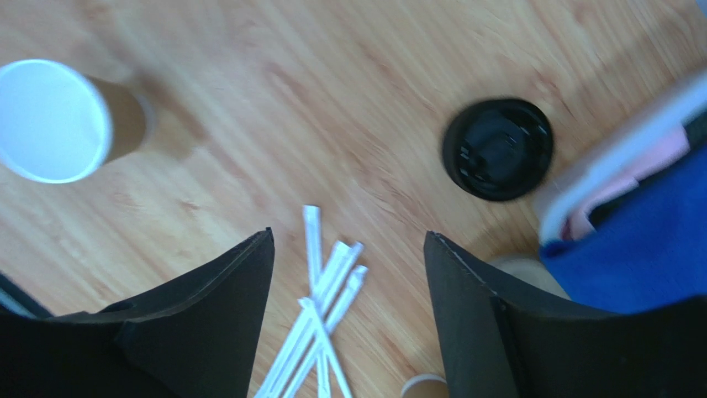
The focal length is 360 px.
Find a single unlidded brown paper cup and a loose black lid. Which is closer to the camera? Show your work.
Single unlidded brown paper cup: at (54, 120), depth ≈ 26.2 cm
Loose black lid: at (498, 149), depth ≈ 32.6 cm
Comparison: 26.2 < 32.6
Closer to the camera: single unlidded brown paper cup
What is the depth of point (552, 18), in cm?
33.2
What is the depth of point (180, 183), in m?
0.36
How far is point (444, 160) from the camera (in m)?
0.35
